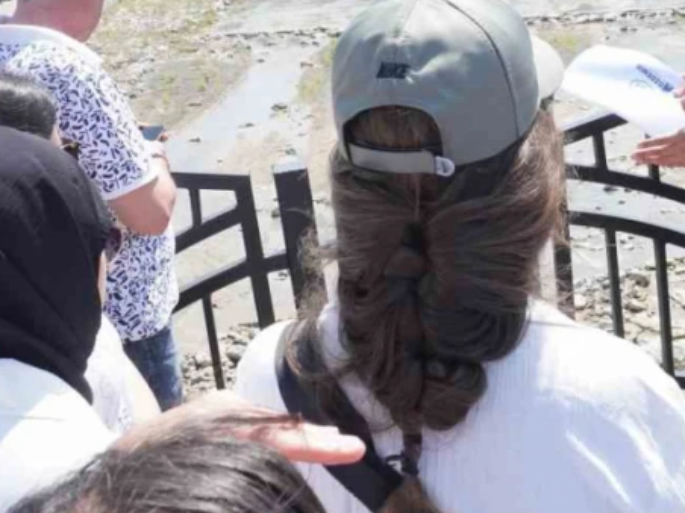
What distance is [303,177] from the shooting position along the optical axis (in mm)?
2596

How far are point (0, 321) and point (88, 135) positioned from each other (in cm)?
119

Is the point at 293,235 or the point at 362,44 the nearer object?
the point at 362,44

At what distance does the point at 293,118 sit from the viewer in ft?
63.2

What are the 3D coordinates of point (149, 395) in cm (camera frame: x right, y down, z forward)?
(-36, 26, 214)

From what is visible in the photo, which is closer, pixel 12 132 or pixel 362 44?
pixel 362 44

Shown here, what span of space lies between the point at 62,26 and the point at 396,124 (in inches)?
81.5

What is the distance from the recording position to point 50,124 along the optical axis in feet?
7.40

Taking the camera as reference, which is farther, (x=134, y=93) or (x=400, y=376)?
(x=134, y=93)

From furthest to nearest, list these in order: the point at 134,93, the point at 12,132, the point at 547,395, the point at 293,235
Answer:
1. the point at 134,93
2. the point at 293,235
3. the point at 12,132
4. the point at 547,395

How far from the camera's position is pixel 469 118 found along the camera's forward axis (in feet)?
4.24

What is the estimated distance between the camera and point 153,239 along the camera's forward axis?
298 centimetres

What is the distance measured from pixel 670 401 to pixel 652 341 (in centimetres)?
688

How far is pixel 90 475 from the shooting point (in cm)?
105

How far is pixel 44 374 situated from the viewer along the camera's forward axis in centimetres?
159

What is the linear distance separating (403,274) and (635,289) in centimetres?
790

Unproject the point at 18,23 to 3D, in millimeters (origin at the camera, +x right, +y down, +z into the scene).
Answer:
(-865, -639, 3046)

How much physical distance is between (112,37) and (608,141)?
19422mm

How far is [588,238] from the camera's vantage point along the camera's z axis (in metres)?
10.6

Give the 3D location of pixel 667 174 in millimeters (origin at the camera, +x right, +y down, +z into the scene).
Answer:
(3887, -972, 12322)

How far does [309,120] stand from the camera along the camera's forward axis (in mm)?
18960

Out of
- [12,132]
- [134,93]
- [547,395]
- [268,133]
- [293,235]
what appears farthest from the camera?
[134,93]

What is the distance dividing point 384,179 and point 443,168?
0.09 m
